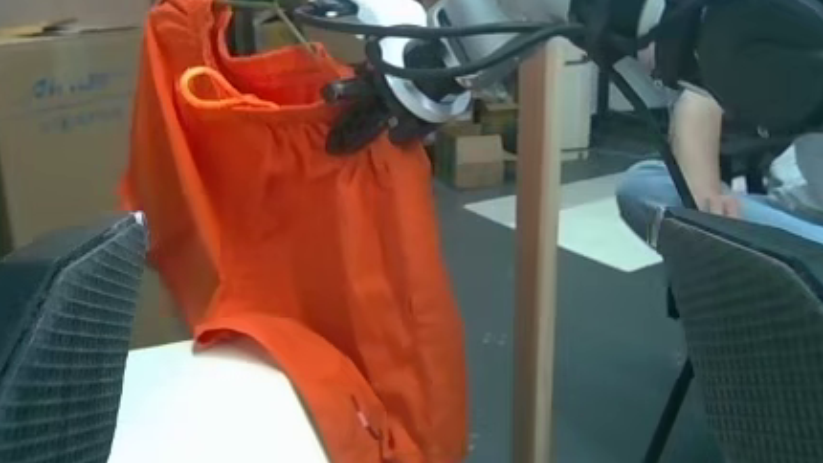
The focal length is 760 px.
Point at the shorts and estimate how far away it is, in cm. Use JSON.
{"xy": [293, 261], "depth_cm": 57.4}
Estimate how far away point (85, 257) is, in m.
0.082
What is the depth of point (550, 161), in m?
0.543
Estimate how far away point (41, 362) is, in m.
0.070
